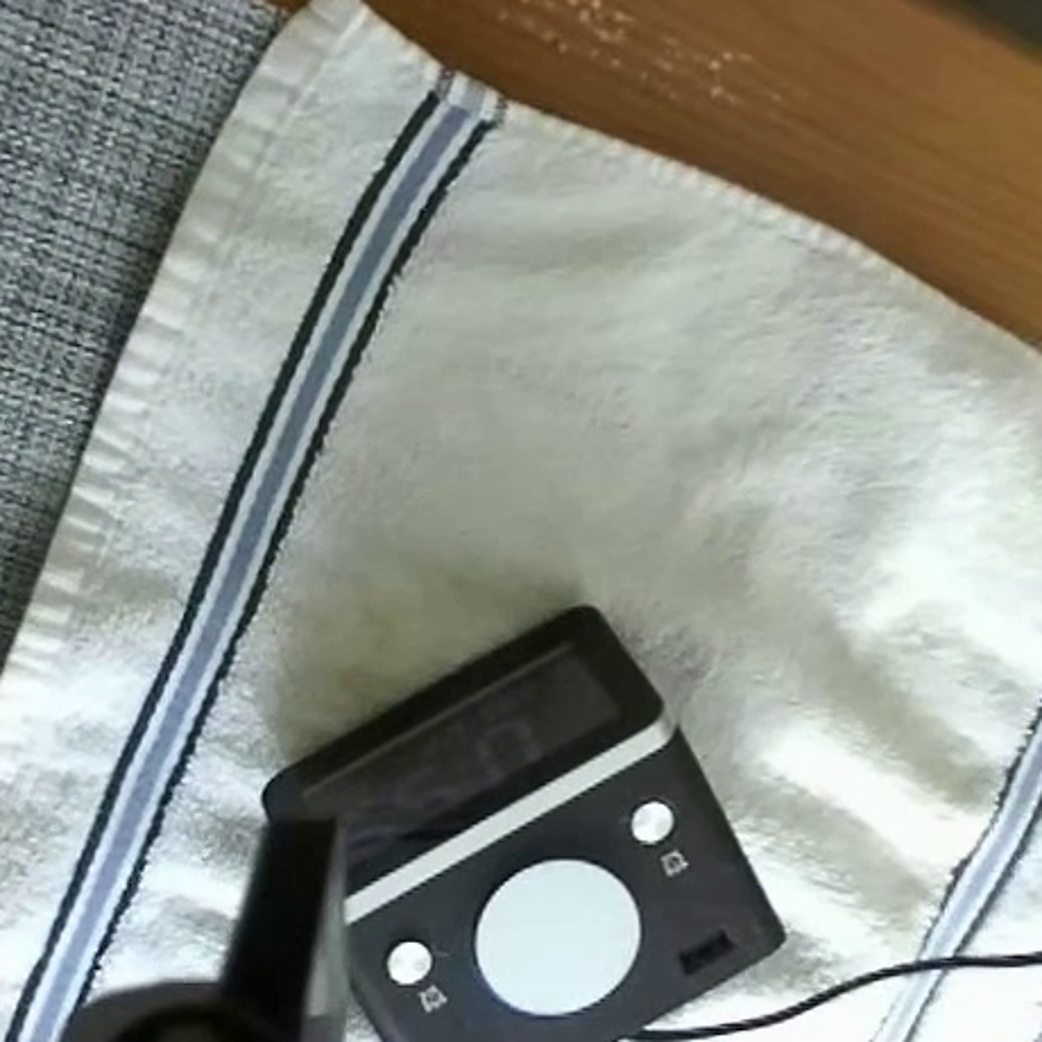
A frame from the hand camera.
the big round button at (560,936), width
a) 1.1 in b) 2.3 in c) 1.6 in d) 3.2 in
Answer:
c
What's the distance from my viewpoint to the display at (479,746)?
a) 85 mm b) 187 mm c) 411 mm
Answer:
c
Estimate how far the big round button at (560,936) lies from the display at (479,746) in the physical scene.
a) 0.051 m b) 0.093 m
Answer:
a
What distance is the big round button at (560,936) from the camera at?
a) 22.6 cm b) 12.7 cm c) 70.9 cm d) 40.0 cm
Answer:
d
